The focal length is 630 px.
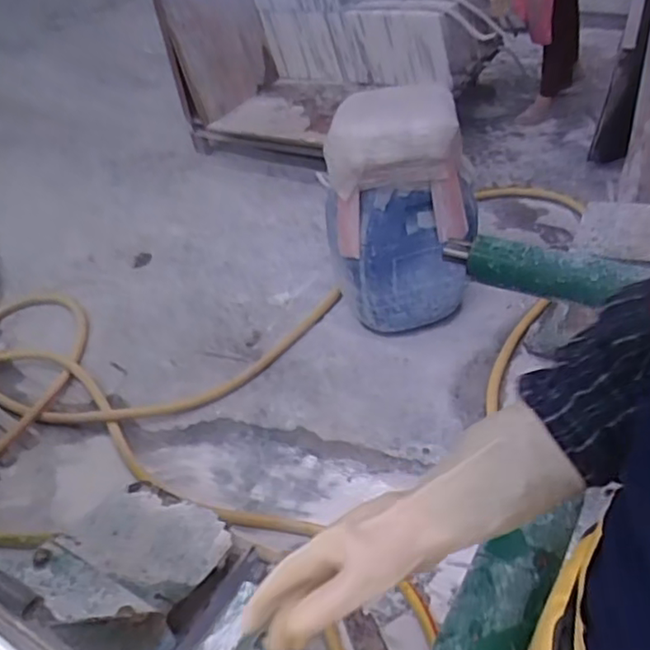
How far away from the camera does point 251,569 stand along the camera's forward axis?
1082 millimetres

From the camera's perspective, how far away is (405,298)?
5.808 ft

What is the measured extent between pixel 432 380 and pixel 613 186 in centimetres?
106.6

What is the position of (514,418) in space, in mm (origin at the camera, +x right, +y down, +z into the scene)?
(136, 67, 452)

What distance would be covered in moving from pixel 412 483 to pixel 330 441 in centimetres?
23.2

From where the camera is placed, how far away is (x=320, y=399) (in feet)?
5.68

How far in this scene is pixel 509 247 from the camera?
3.552ft

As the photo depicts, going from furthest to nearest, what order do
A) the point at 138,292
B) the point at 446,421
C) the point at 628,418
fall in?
the point at 138,292 > the point at 446,421 > the point at 628,418

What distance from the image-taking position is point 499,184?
7.872 feet

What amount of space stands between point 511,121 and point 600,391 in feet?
8.42

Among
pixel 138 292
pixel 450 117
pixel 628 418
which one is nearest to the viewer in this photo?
pixel 628 418

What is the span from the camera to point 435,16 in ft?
7.88

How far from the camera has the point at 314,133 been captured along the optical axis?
2.46 metres

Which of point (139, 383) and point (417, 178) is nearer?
point (417, 178)

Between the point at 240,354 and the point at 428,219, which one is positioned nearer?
the point at 428,219

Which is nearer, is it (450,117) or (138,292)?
(450,117)

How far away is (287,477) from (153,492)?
0.46 meters

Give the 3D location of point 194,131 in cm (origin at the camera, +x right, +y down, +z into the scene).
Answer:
(-56.1, -83.1, 272.2)

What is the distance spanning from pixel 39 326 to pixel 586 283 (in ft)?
5.50

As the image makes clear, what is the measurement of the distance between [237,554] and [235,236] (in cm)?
143.2

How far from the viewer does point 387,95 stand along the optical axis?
155.5 centimetres

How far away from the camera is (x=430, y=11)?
2.40 meters

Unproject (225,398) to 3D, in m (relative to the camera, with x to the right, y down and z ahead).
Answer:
(-0.278, 0.204, 1.777)
